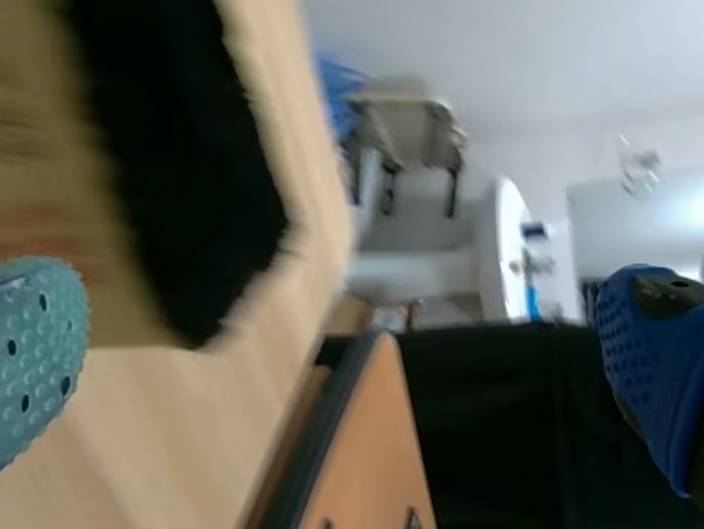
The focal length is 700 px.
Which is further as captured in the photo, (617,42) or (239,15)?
(617,42)

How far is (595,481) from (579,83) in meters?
1.50

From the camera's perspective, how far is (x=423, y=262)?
2.45 meters

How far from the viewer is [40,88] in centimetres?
16.5

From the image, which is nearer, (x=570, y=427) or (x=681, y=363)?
(x=681, y=363)

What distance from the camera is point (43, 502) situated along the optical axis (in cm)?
27.8

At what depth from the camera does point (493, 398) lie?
41.42 inches

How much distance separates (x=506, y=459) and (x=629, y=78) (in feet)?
4.93

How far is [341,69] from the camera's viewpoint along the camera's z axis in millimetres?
2017

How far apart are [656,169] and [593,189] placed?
0.23 metres

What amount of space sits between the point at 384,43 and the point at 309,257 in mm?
1531

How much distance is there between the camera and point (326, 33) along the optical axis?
190.2 centimetres

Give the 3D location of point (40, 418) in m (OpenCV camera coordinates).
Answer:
(-0.046, 0.023, 0.106)

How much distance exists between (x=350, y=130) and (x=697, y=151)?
1.21 meters

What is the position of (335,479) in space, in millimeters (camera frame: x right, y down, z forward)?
(-12, 171, 557)

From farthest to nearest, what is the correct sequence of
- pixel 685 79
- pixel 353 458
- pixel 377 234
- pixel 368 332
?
1. pixel 377 234
2. pixel 685 79
3. pixel 368 332
4. pixel 353 458

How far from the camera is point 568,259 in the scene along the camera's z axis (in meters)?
2.49

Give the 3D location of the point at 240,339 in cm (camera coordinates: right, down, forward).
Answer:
(-6.8, 4.6, 43.8)

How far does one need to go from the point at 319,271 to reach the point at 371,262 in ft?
6.28

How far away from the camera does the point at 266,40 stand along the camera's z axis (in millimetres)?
509

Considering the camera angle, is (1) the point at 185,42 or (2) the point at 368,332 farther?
(2) the point at 368,332

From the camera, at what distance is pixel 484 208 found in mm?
2221

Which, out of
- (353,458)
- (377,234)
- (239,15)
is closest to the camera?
(239,15)
